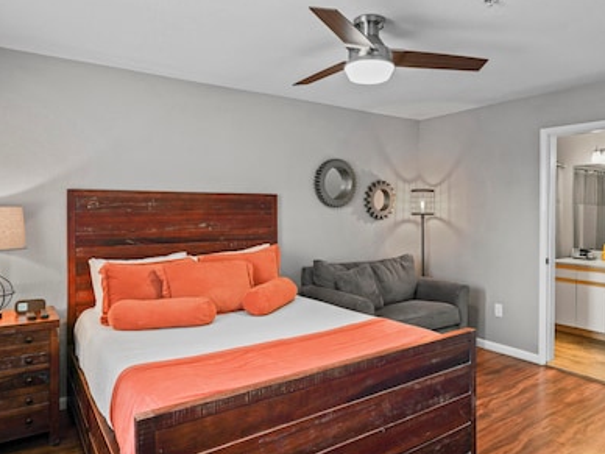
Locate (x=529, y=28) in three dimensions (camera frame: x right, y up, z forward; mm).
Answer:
(1319, 1150, 2657)

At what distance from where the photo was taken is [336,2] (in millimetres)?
2361

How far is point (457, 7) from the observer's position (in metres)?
2.39

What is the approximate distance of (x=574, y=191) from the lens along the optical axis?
17.8 feet

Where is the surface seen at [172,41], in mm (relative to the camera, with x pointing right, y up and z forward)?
(-814, 1175, 3044)

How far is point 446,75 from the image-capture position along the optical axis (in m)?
3.62

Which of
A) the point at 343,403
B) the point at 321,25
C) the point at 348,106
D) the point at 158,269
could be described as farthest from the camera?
the point at 348,106

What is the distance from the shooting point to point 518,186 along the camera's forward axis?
4.41 meters

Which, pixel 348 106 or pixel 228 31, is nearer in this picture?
pixel 228 31

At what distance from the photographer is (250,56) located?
3.30m

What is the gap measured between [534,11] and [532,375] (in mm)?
2977

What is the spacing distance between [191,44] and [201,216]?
1417 millimetres

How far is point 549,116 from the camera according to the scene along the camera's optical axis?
4.10 meters

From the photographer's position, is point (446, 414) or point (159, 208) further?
point (159, 208)

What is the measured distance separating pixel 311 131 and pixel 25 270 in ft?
8.60

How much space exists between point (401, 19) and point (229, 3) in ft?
3.03

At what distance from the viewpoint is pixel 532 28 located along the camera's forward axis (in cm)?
266

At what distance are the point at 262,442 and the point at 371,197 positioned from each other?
3.54m

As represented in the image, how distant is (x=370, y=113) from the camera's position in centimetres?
505

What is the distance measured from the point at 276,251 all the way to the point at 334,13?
238 centimetres

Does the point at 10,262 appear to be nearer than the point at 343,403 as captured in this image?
No

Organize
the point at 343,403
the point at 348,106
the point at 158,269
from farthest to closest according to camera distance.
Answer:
the point at 348,106
the point at 158,269
the point at 343,403

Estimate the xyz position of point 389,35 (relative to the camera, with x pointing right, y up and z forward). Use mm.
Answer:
(523, 1152, 2805)
